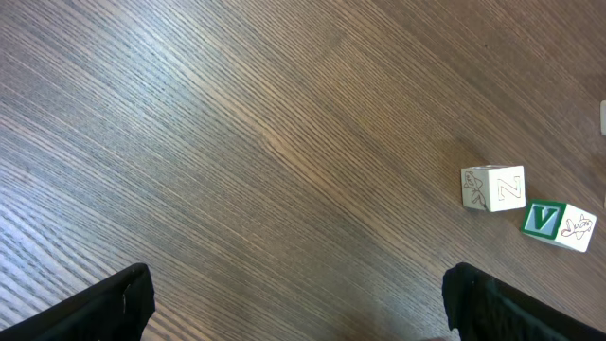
The off-center distance of the cube near (559, 224) from the gripper centerline is 18.8 cm to the right.
